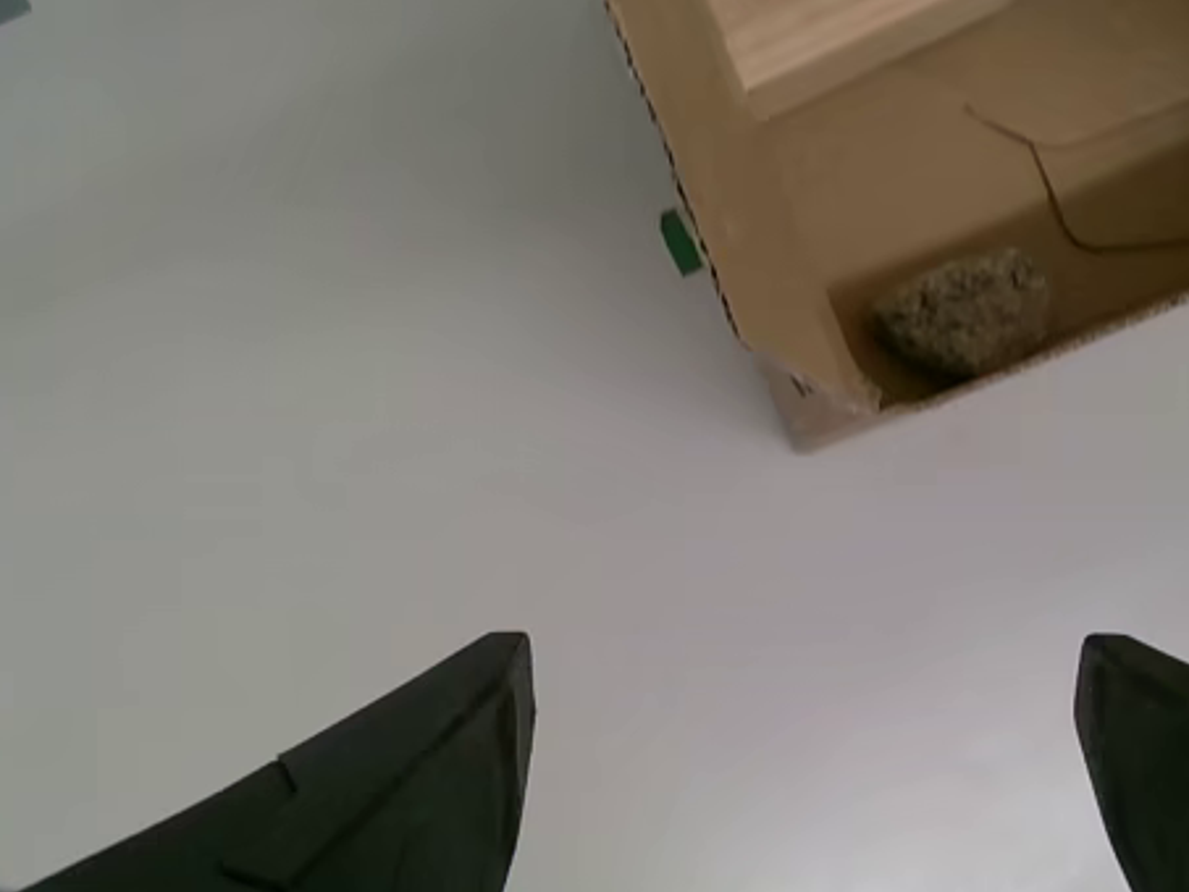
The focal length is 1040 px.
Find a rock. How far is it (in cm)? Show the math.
Position in the image: (975, 316)
Edge pixels: (893, 350), (1047, 284)
Apparent size = sqrt((1047 - 893)**2 + (350 - 284)**2) = 168 px
True size ~ 6.2 cm
Depth = focal length * true size / apparent size = 1040 * 6.2 / 168 = 38.4 cm
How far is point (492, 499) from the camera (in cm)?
38.2
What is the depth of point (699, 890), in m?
0.382
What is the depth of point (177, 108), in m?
0.375
